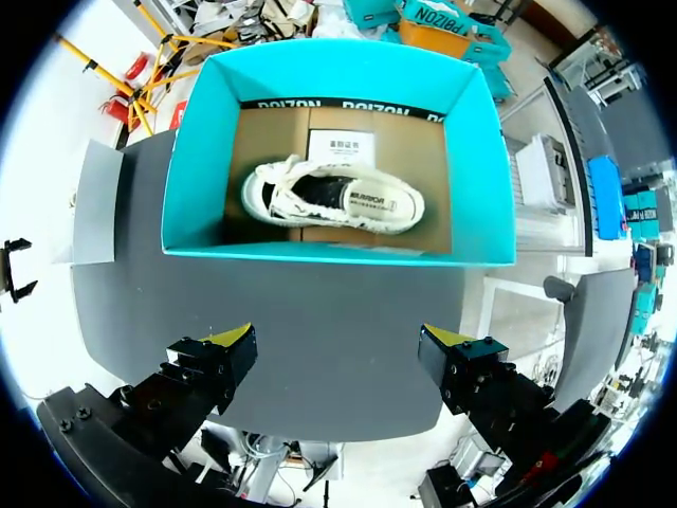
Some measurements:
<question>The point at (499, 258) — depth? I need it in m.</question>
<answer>around 0.221 m</answer>
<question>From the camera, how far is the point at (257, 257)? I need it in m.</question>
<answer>around 0.192 m</answer>
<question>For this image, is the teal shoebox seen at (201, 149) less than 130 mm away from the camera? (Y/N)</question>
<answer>N</answer>
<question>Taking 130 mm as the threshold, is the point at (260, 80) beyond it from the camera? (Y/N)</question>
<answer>Y</answer>
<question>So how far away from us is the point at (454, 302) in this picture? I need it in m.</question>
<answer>around 0.350 m</answer>
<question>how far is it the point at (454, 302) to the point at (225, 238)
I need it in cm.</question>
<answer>around 40.9 cm</answer>
